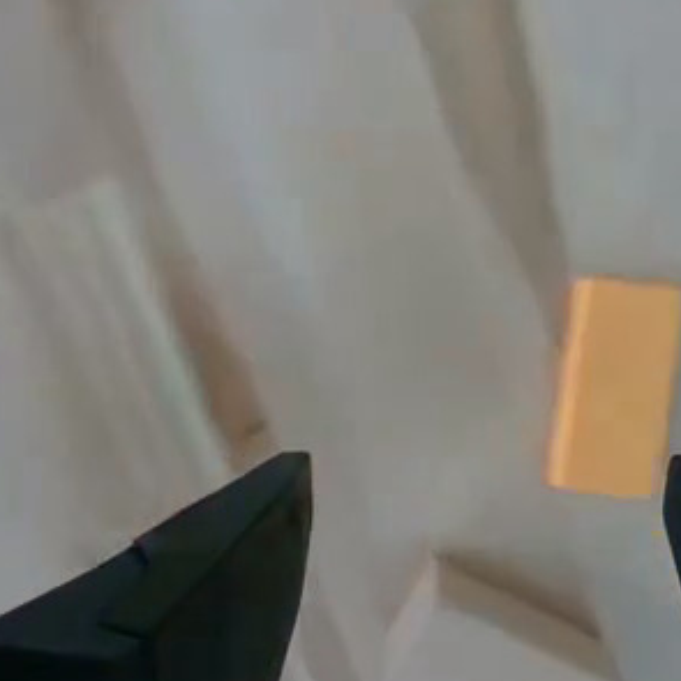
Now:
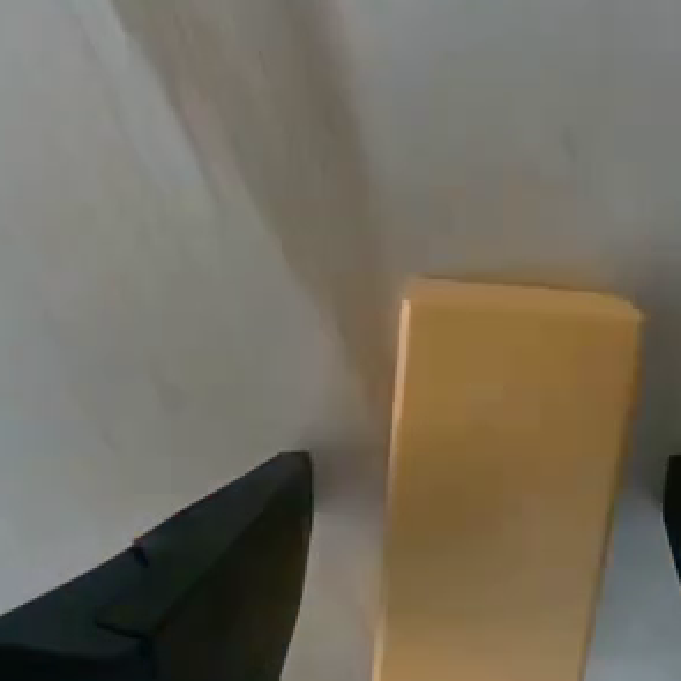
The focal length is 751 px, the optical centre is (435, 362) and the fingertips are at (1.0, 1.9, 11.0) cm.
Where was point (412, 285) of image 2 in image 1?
[582, 276]
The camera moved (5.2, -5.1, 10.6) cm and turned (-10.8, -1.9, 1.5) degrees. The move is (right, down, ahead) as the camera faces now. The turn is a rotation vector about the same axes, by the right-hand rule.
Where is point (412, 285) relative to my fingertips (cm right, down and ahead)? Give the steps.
In image 1: (582, 276)
Lens distortion: small
Without the rotation = (582, 276) rotated by (10.8, 1.9, -1.5) degrees = (610, 122)
Disparity in x = 610 - 412 = 198 px
Pixels from centre = 610 - 435 = 175 px
Depth = (focal length * move right - pixels from centre * move ahead) / disparity = (751 * 5.2 - 175 * 10.6) / 198 = (3905.2 - 1855) / 198 = 2050.2 / 198 = 10.4 cm
Right of the camera = (x - centre x) * depth / focal length = (412 - 435) * 10.4 / 751 = -0.3 cm
Down from the camera = (y - centre y) * depth / focal length = (285 - 362) * 10.4 / 751 = -1.1 cm
From the fingertips = (right, down, depth) - fingertips = (-0.3, -1.1, 10.4) - (1.0, 1.9, 11.0) = (-1.3, -3.0, -0.6) cm
Between the fingers? no
